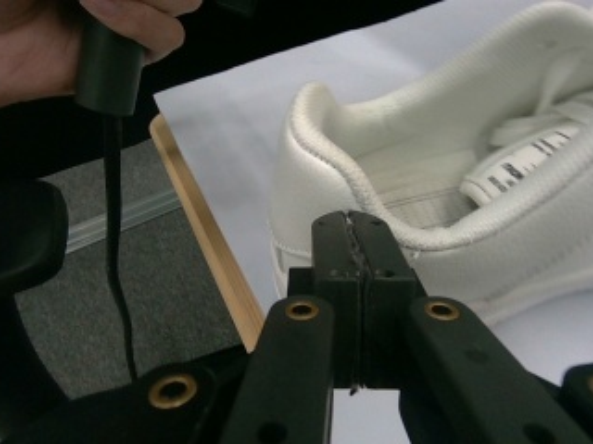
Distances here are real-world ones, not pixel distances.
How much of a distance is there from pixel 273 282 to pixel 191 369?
0.450 ft

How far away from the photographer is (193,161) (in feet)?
0.879

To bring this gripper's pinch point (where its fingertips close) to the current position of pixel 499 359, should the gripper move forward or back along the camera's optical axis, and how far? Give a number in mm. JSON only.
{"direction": "back", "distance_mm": 54}

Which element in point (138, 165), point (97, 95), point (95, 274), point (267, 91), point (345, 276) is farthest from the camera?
point (138, 165)

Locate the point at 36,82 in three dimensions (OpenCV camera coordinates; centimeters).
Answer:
(-11.8, -6.4, 18.6)

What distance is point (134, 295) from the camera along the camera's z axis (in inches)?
39.86

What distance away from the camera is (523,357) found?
0.158m

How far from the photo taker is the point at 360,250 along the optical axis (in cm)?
9.1

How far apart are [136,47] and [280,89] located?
0.142 m

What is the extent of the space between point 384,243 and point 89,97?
0.516 ft

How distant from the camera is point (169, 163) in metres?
0.282

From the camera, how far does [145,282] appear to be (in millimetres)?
1032

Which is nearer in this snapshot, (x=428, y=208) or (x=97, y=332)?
(x=428, y=208)

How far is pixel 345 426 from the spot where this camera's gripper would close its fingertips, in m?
0.082

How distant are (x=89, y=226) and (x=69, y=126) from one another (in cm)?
28.5

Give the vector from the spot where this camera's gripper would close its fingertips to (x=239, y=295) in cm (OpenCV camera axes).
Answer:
(-4.1, 2.9, 8.7)

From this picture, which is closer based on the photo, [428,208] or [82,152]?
[428,208]

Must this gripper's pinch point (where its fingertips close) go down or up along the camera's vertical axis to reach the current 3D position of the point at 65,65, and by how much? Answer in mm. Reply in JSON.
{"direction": "up", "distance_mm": 78}

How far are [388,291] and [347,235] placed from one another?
0.022 meters

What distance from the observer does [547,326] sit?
16.5 cm

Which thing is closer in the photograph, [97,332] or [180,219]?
[97,332]

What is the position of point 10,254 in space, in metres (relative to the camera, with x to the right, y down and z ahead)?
(-0.166, 0.019, 0.239)

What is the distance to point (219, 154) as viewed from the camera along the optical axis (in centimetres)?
26.9

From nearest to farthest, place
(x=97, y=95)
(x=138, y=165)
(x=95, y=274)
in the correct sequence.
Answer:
(x=97, y=95) → (x=95, y=274) → (x=138, y=165)

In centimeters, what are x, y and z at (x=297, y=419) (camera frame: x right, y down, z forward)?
(0.0, 2.5, 5.1)

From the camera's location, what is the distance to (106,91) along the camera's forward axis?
184 millimetres

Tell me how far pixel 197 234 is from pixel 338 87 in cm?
15.4
